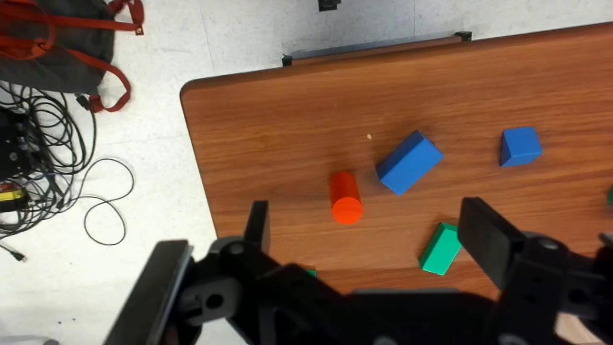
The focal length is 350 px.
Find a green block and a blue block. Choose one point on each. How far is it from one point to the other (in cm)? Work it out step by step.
Green block: at (443, 247), depth ~ 40.3 cm
Blue block: at (415, 156), depth ~ 34.6 cm
Offset in the image plane ~ 11.3 cm
Depth offset = 40.3 - 34.6 = 5.7 cm
Straight-line distance = sqrt(offset in the image plane**2 + depth offset**2) = sqrt(11.3**2 + 5.7**2) = 12.7 cm
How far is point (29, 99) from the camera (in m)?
1.148
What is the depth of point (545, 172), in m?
0.368
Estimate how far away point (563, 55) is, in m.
0.328
